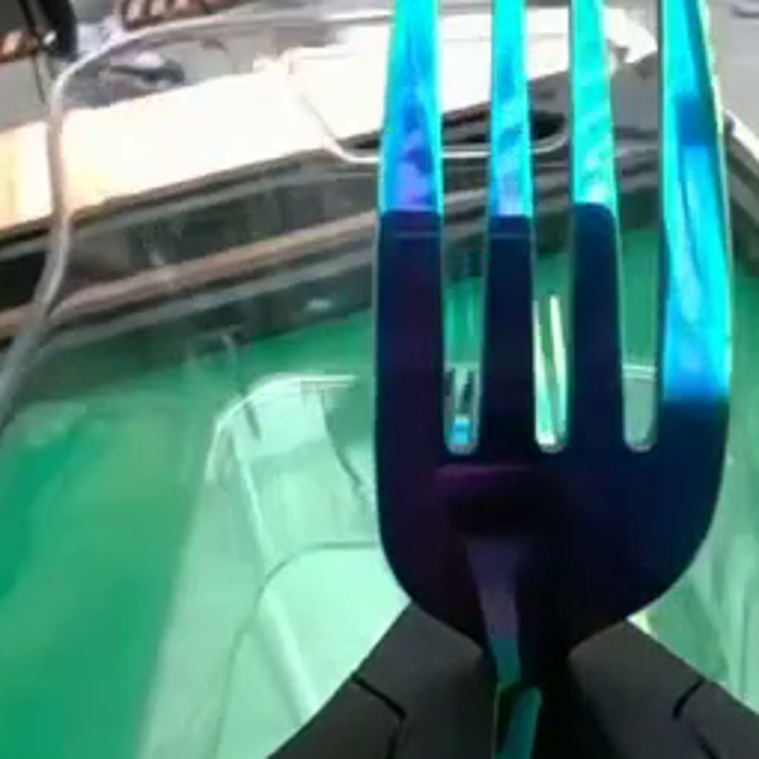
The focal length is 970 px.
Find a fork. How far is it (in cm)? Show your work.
Pixel: (537, 537)
Endpoints: (376, 431), (724, 431)
Size in the image = 724 − 376 = 348 px
Actual size ≈ 2.6 cm
Distance from the camera = focal length × actual size / size in the image = 970 × 2.6 / 348 = 7.2 cm
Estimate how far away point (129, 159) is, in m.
0.364
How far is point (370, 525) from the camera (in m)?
0.252
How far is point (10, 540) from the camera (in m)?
0.259
